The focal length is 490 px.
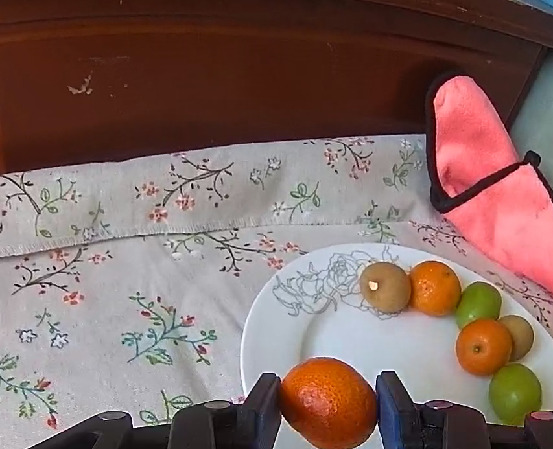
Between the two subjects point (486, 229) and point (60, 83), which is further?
point (486, 229)

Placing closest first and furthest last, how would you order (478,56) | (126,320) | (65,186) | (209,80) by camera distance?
(126,320) → (65,186) → (209,80) → (478,56)

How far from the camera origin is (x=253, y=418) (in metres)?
0.112

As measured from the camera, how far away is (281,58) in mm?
300

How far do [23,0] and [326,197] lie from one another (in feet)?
0.768

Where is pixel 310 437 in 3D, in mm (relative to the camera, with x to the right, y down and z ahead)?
(9, 65, 137)

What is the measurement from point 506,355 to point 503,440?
171 millimetres

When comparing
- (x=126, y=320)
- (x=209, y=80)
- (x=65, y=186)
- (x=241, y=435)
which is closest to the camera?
(x=241, y=435)

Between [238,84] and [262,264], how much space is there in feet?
0.380

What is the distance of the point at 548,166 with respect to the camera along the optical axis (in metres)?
0.405

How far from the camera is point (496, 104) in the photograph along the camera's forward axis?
0.401 metres

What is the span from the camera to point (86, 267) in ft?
0.871

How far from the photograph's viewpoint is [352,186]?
33.9 centimetres

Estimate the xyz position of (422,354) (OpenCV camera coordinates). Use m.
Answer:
(0.081, 0.072, 0.256)

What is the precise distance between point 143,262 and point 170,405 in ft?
0.316

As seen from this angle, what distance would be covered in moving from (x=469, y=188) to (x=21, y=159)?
0.324 m

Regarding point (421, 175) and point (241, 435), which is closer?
point (241, 435)

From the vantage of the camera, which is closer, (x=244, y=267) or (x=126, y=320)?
(x=126, y=320)

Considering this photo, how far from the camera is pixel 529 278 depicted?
0.345 meters

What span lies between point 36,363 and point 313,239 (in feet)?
0.629

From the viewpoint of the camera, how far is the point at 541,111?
0.406 meters

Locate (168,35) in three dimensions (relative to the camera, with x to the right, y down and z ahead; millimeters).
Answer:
(-65, -110, 264)

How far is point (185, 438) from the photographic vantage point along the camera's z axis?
8.9cm
